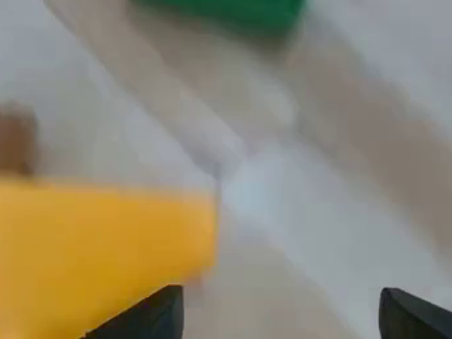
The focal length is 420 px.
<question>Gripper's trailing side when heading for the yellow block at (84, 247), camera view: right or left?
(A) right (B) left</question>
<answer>A</answer>
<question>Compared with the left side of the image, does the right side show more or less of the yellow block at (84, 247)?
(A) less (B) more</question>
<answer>A</answer>
